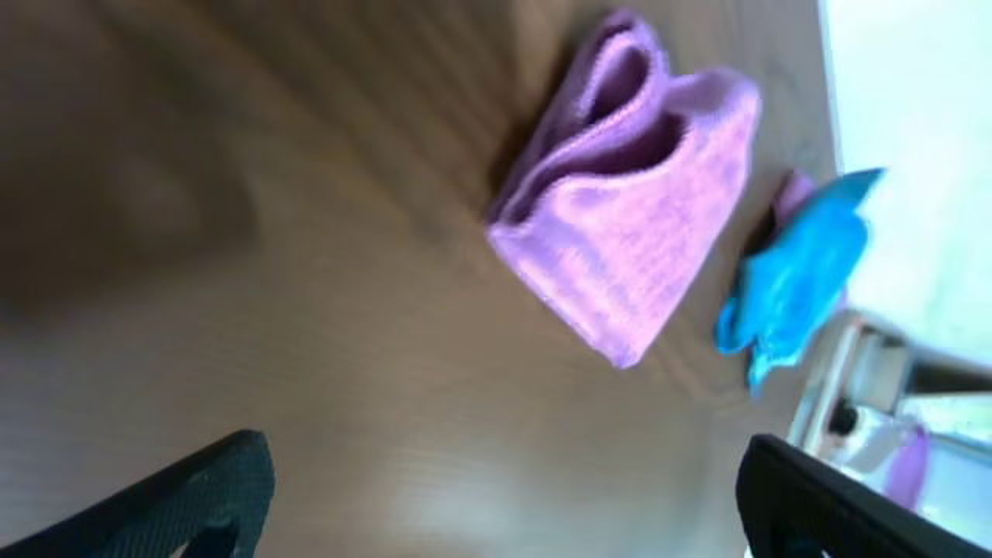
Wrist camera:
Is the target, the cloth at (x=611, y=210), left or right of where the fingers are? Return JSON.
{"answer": "right"}
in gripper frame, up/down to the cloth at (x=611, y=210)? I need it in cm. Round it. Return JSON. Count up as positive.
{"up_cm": 1}
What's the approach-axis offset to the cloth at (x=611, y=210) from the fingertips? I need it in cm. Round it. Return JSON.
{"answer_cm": 12}
